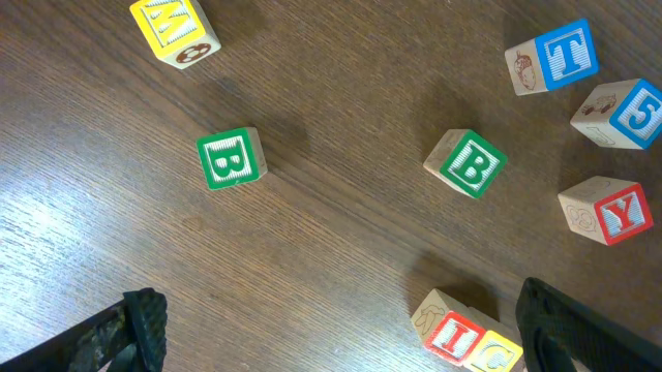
The separation between the fingertips and the yellow block seen at [498, 352] measures 0.175 m.
The separation between the fingertips and the wooden cube seen at [605, 206] measures 0.196 m.
